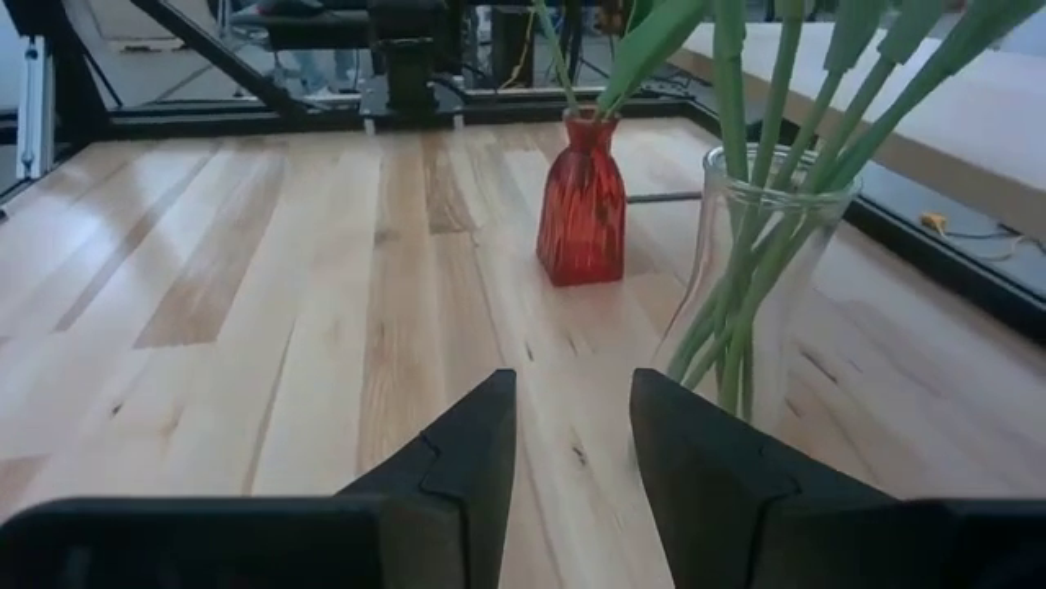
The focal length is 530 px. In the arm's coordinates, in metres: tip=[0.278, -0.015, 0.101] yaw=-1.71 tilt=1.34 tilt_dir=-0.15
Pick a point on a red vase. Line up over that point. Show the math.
Red vase: pixel (582, 210)
Spot straight below the gripper: below the picture
Gap right in the picture: about 0.031 m
Gap up in the picture: about 0.244 m
Picture right, in the arm's axes = (cos(yaw), sin(yaw)) = (cos(-1.71), sin(-1.71)) = (-0.139, -0.990)
Picture up, in the arm's axes = (-sin(yaw), cos(yaw)) = (0.990, -0.139)
Move = gap right * picture right + gap up * picture up = 0.031 * (-0.139, -0.990) + 0.244 * (0.990, -0.139) = (0.237, -0.065) m
New position = tip + move = (0.278, -0.015) + (0.237, -0.065) = (0.515, -0.080) m
Length of the move = sqrt(0.237^2 + (-0.065)^2) = 0.246 m
Lined up to begin with (within 0.02 m)? 0.246 >= 0.02, so no
